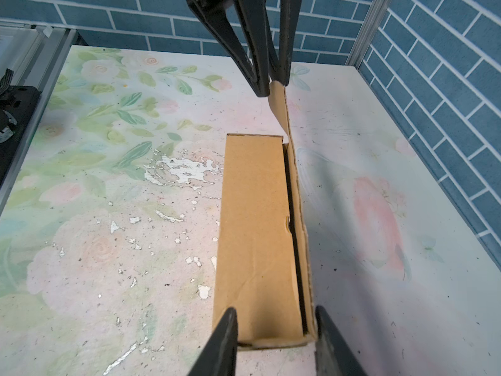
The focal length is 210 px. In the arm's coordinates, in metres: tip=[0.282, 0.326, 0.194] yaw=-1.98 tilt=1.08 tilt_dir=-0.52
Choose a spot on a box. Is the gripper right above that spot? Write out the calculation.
Box: at (263, 270)
Spot straight below the gripper: (259, 324)
Offset right in the image ≈ 0.002 m
Offset up in the image ≈ 0.027 m
Image right, in the arm's axes = (cos(yaw), sin(yaw)) = (cos(-1.98), sin(-1.98)) = (-0.398, -0.917)
Image up, in the arm's axes = (-sin(yaw), cos(yaw)) = (0.917, -0.398)
Move = offset right * image right + offset up * image up = 0.002 * (-0.398, -0.917) + 0.027 * (0.917, -0.398) = (0.024, -0.013) m
Target = tip + move = (0.282, 0.326) + (0.024, -0.013) = (0.306, 0.313) m
Length of the move = sqrt(0.024^2 + (-0.013)^2) = 0.027 m
Lined up (within 0.02 m)? 0.027 >= 0.02, so no
